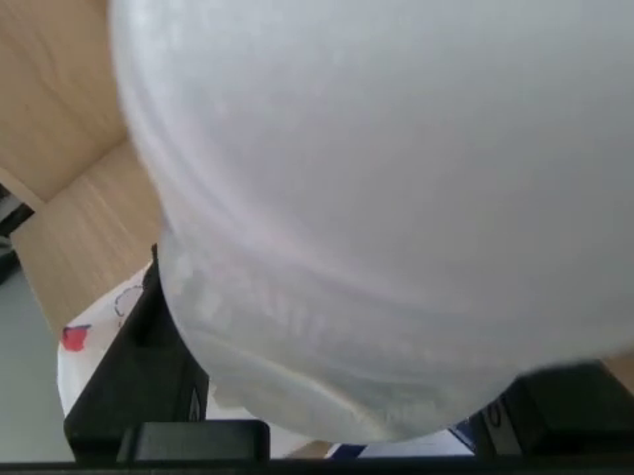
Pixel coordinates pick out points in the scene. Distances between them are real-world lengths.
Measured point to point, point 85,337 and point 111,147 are 15.4 inches apart.
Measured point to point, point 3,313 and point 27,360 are 10.9 inches apart.
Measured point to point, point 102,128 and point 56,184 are 4.2 inches apart.
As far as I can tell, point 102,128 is 23.9 inches from the camera.
